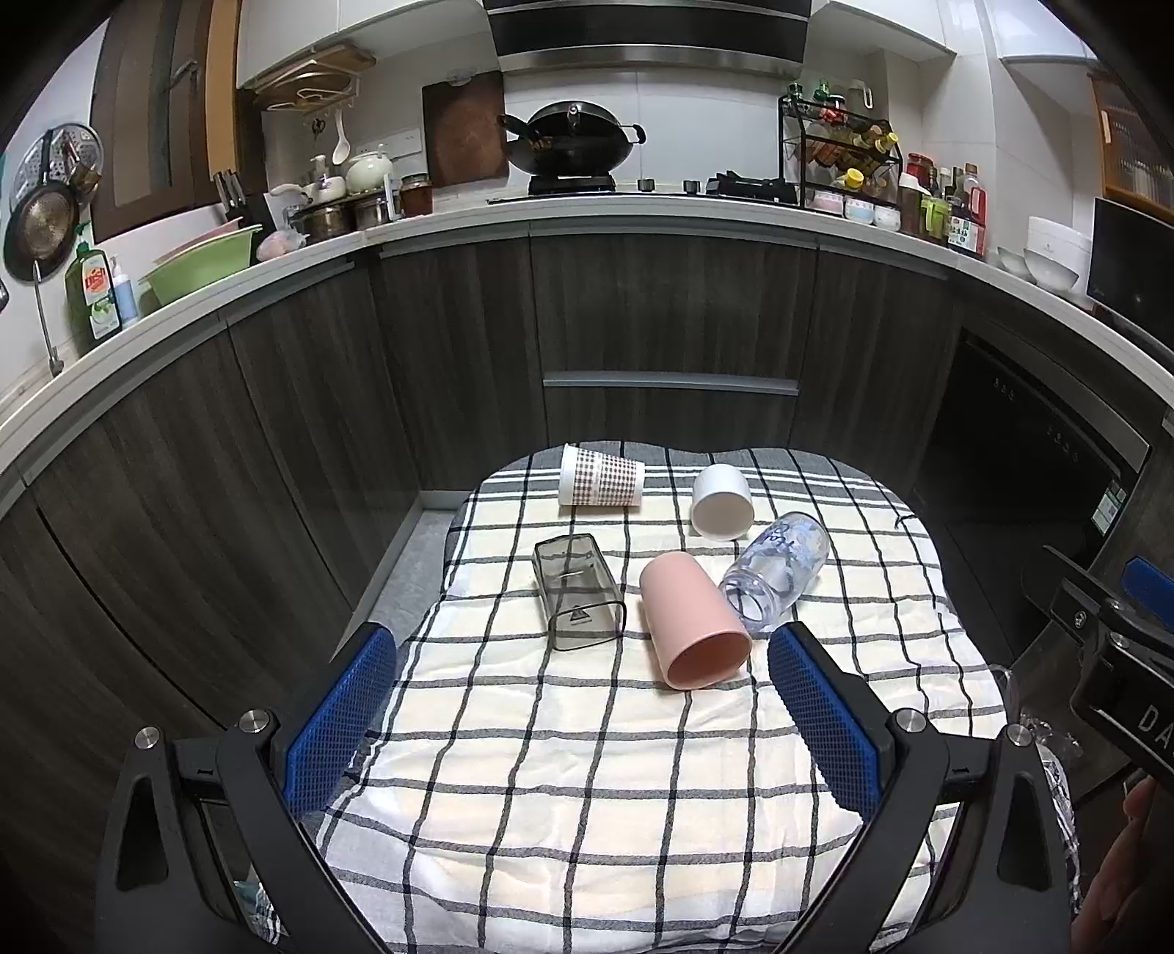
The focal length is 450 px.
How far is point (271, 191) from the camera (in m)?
0.874
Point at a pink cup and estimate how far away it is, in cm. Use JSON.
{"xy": [698, 637], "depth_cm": 30.7}
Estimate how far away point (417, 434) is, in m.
1.129
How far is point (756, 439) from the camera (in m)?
1.031
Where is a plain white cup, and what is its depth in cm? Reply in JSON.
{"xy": [723, 508], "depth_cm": 45.6}
